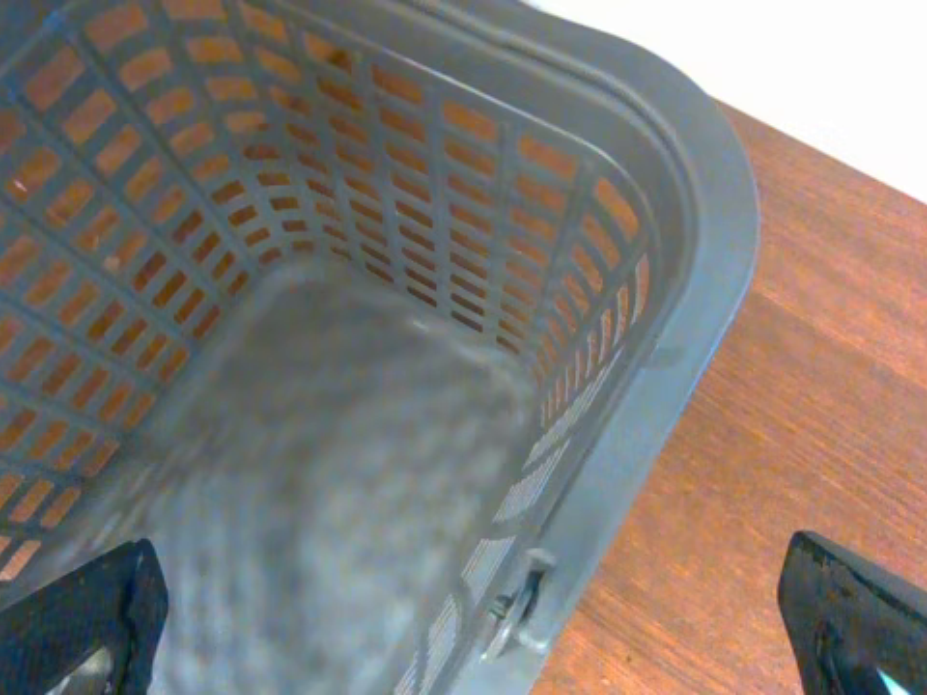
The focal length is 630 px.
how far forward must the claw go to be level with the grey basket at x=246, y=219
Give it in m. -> Roughly 0.350 meters.
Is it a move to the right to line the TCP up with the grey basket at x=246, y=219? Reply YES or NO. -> NO.
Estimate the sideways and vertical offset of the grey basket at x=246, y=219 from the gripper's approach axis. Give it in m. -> Left 0.158 meters; down 0.036 meters.
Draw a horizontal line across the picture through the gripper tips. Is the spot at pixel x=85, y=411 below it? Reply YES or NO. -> NO.
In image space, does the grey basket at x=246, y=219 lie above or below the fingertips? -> Above.
